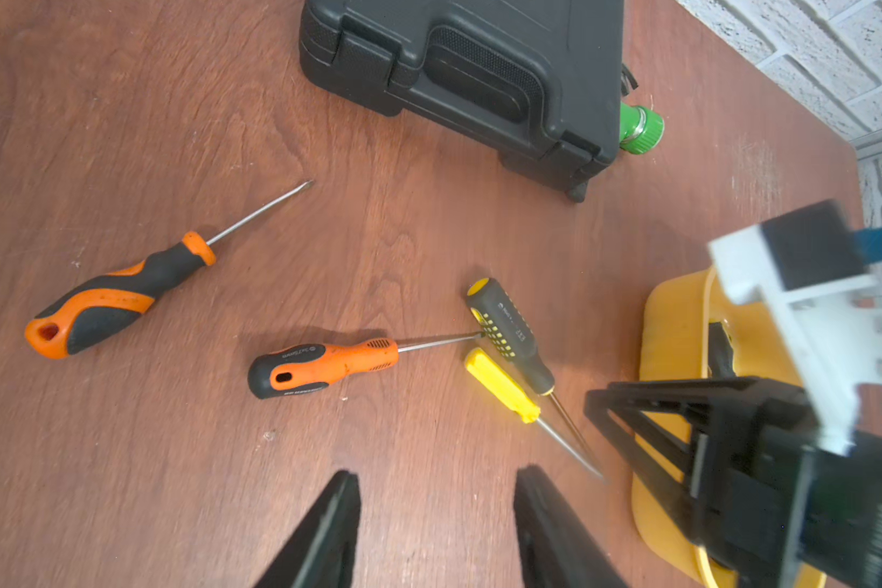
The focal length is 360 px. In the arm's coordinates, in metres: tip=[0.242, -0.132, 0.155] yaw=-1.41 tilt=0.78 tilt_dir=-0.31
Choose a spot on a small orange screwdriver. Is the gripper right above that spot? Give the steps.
Small orange screwdriver: pixel (303, 368)
Where the gripper would land: (343, 408)
Error right in the image ≈ -0.027 m
Error up in the image ≈ 0.024 m
Image right, in the arm's axes = (cos(yaw), sin(yaw)) = (cos(-1.41), sin(-1.41)) = (0.160, -0.987)
Image up, in the arm's axes = (-sin(yaw), cos(yaw)) = (0.987, 0.160)
Move = error right × image right + error up × image up = -0.027 × (0.160, -0.987) + 0.024 × (0.987, 0.160) = (0.019, 0.030) m
New position = tip + move = (0.242, -0.132) + (0.019, 0.030) = (0.261, -0.102) m
Length of the move = √(0.019² + 0.030²) = 0.036 m
Lined up (within 0.02 m)? 0.036 ≥ 0.02, so no
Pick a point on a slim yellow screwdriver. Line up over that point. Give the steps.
Slim yellow screwdriver: pixel (493, 378)
Where the gripper would land: (343, 408)
Error right in the image ≈ 0.100 m
Error up in the image ≈ 0.015 m
Image right, in the arm's axes = (cos(yaw), sin(yaw)) = (cos(-1.41), sin(-1.41)) = (0.160, -0.987)
Image up, in the arm's axes = (-sin(yaw), cos(yaw)) = (0.987, 0.160)
Move = error right × image right + error up × image up = 0.100 × (0.160, -0.987) + 0.015 × (0.987, 0.160) = (0.031, -0.096) m
New position = tip + move = (0.242, -0.132) + (0.031, -0.096) = (0.273, -0.228) m
Length of the move = √(0.031² + (-0.096)²) = 0.101 m
Already lined up (within 0.02 m)? 0.101 ≥ 0.02, so no
